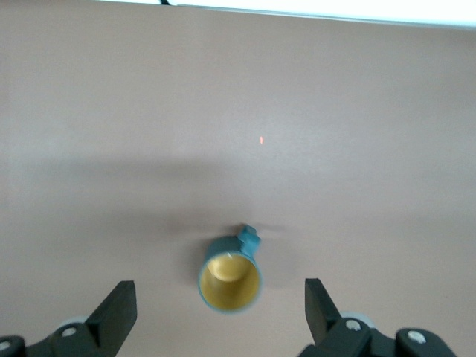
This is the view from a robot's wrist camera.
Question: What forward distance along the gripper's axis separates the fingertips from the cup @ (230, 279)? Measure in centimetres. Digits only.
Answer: 27.9

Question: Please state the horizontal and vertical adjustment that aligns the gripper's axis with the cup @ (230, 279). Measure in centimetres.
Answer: 0.1 to the left, then 13.1 down

